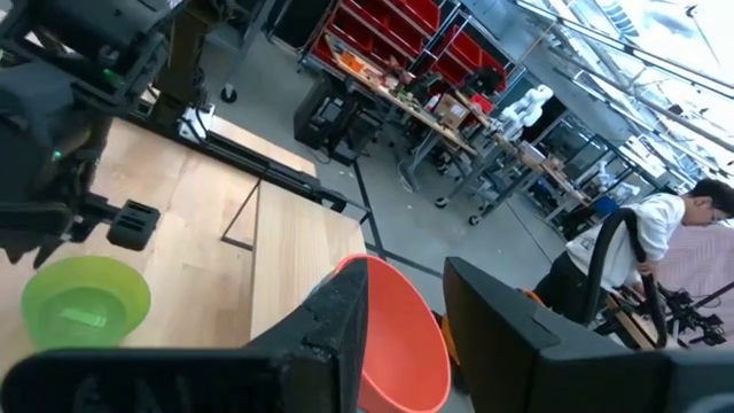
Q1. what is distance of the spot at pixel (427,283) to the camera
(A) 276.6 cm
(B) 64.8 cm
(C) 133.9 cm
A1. A

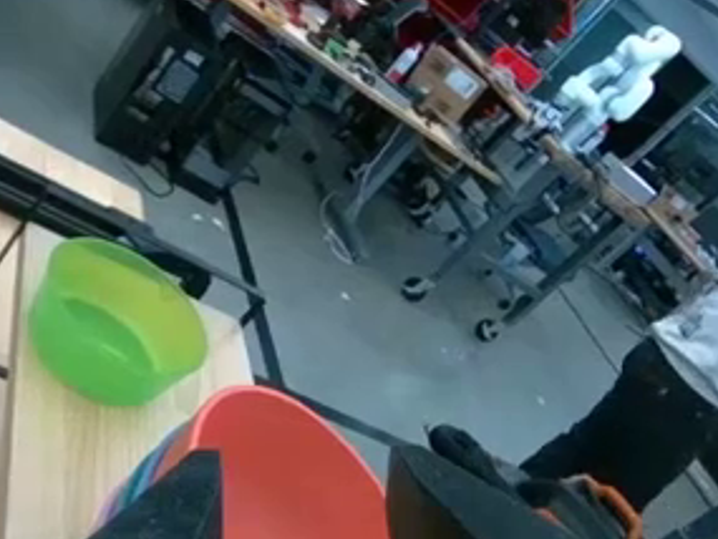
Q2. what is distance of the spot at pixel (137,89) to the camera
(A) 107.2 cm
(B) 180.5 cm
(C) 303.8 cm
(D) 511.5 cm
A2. C

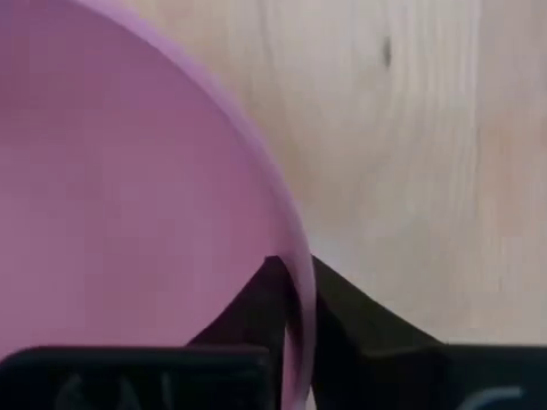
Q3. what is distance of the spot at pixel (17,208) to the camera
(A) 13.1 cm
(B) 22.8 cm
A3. A

